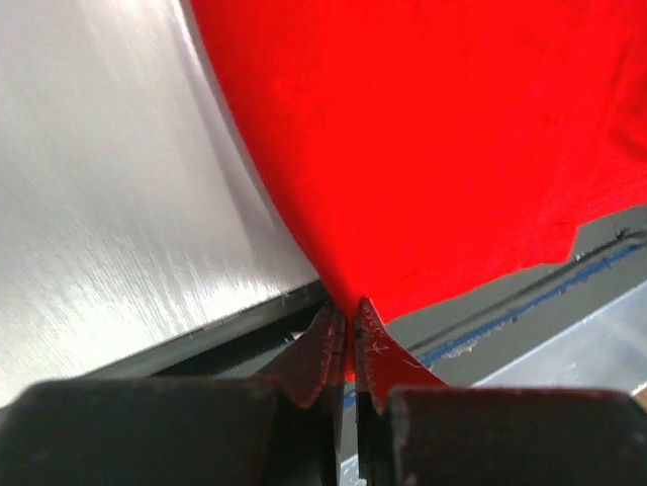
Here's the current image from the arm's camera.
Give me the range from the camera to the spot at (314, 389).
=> Around 7.0 cm.
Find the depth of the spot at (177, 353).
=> Its depth is about 13.9 cm.
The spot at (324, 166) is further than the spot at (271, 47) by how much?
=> Approximately 2.3 cm.
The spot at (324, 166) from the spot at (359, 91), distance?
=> Close to 2.2 cm.
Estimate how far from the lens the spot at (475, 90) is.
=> Approximately 12.8 cm.
